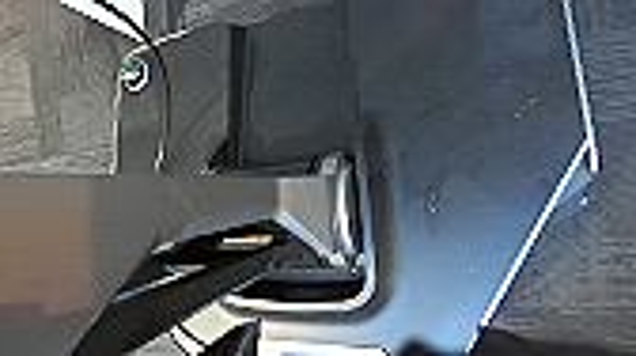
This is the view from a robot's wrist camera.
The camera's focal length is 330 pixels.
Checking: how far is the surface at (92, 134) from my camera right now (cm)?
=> 95.1
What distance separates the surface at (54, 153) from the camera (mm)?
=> 1012
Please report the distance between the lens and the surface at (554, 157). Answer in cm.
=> 33.7
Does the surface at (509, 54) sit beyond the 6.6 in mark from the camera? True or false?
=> True.
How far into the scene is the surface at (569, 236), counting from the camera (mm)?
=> 566
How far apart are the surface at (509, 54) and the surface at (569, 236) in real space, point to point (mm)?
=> 386
